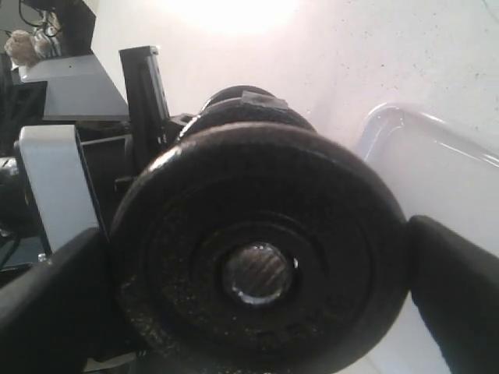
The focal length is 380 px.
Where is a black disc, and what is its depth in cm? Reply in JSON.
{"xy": [245, 196], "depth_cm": 9.6}
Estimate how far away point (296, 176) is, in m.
0.094
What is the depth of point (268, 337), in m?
0.107
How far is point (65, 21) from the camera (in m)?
1.253
